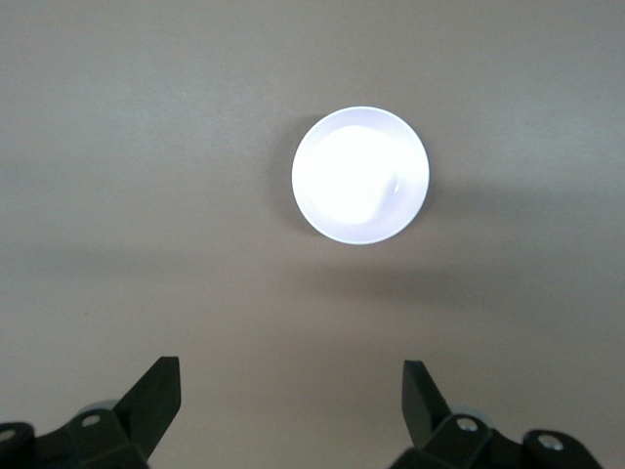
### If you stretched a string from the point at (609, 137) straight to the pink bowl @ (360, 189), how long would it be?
24.7 centimeters

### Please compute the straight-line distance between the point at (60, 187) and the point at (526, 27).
47.7 centimeters

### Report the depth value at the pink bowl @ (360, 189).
37.1 centimeters

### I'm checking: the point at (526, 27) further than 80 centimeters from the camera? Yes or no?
No

